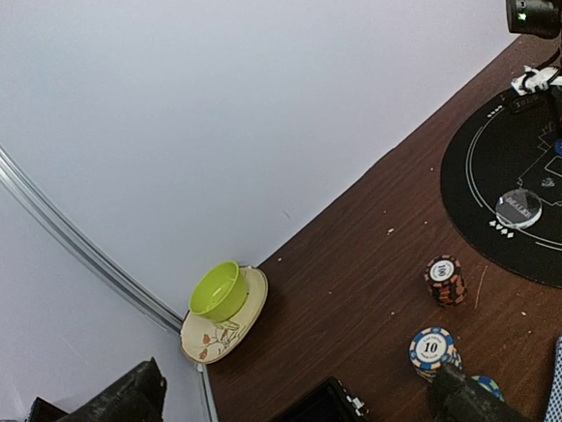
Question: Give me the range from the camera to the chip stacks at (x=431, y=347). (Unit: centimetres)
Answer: Roughly 24 cm

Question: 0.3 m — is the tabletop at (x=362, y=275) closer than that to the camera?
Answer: No

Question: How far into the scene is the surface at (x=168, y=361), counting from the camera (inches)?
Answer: Roughly 20 in

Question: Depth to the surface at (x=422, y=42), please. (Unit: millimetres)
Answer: Roughly 577 mm

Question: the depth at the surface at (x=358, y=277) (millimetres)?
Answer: Roughly 435 mm

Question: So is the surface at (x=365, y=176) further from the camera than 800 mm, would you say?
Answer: No

